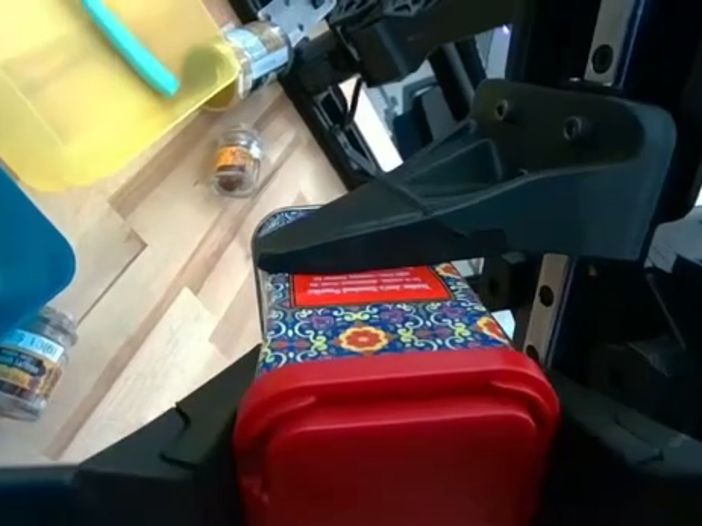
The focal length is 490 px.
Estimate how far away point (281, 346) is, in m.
0.079
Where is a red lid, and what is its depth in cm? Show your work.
Location: (391, 441)
Opposite edges: (234, 447), (548, 447)
Apparent size = 548 - 234 = 314 px
True size ≈ 4.4 cm
Depth = focal length × true size / apparent size = 490 × 4.4 / 314 = 6.9 cm
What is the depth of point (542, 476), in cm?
7.2
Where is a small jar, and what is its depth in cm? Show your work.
Location: (237, 149)
Opposite edges: (232, 196), (244, 126)
Apparent size = √((244 - 232)² + (196 - 126)²) = 71 px
True size ≈ 6.5 cm
Depth = focal length × true size / apparent size = 490 × 6.5 / 71 = 44.9 cm
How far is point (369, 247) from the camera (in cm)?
9.9
